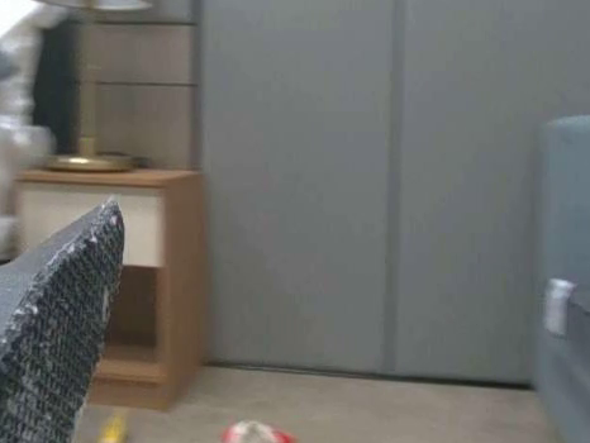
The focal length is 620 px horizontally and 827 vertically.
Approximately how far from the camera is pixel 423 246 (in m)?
1.730

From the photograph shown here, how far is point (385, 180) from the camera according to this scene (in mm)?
1729

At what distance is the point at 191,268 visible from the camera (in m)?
1.722

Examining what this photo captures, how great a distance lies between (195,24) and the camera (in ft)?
5.801

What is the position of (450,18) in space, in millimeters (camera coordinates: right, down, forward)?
(430, -421, 1678)

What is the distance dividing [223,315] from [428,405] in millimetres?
627

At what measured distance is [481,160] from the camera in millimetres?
1688

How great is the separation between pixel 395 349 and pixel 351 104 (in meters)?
0.542

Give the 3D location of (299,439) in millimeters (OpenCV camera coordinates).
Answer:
(12, 368, 1397)

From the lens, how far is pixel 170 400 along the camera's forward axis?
1.550 metres

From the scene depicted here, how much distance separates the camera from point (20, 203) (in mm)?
1543

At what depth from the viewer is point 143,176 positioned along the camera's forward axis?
5.127 feet

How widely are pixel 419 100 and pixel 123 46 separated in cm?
85.9

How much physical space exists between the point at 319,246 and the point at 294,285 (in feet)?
0.373

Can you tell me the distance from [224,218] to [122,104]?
39.1cm

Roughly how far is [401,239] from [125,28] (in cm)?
91.6

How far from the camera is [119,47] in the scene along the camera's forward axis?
1.809 metres

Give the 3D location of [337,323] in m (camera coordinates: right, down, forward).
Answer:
(0.125, 0.220, 1.787)
